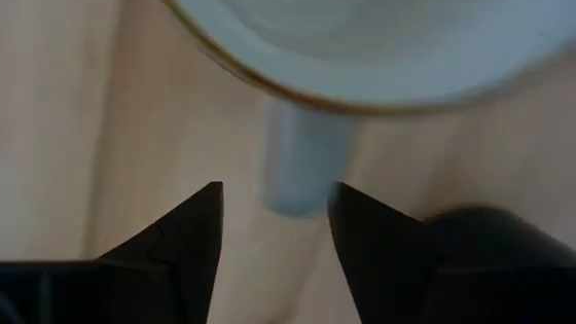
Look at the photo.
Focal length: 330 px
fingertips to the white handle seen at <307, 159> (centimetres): 8.3
